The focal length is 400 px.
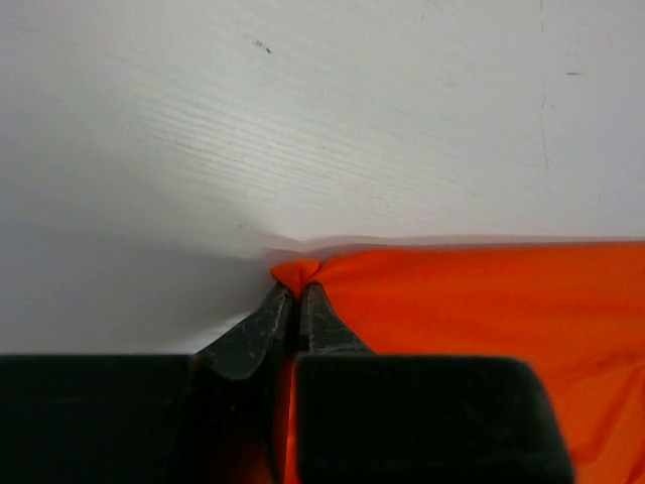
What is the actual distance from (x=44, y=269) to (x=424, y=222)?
145 millimetres

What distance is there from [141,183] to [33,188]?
0.03 metres

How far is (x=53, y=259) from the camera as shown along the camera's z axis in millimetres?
113

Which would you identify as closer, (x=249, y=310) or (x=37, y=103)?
(x=37, y=103)

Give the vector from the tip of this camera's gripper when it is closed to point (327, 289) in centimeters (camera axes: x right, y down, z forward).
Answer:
(1.0, 0.1, 0.7)

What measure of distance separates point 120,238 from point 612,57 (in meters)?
0.26

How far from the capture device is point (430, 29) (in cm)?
15.1

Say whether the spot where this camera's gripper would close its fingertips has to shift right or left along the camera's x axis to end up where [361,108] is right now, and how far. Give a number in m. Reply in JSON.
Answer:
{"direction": "right", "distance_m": 0.023}

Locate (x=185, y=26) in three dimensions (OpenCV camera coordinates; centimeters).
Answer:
(-3.7, -6.2, 11.1)

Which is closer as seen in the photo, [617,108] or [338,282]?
[338,282]

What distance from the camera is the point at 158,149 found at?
118 mm

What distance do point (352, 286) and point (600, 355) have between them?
224 mm

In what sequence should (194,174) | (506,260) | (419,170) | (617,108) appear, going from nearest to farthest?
(194,174) → (419,170) → (506,260) → (617,108)

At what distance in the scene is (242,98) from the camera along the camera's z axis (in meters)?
0.12

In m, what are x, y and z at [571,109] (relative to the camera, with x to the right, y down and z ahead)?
(0.136, -0.072, 0.207)

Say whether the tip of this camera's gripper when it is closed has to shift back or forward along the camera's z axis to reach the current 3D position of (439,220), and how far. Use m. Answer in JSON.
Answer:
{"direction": "forward", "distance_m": 0.034}

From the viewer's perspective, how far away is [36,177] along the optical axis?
105 millimetres

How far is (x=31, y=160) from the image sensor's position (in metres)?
0.10

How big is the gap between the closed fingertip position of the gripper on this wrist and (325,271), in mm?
13

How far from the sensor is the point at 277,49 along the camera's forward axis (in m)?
0.13

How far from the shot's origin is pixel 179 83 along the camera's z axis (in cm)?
11.5

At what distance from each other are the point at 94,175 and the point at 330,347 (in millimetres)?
83

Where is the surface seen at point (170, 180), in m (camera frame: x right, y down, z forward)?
(-0.044, -0.020, 0.122)

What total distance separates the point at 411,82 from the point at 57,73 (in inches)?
4.65

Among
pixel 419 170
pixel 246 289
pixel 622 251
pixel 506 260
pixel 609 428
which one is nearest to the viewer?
pixel 246 289

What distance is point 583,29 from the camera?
0.632 ft
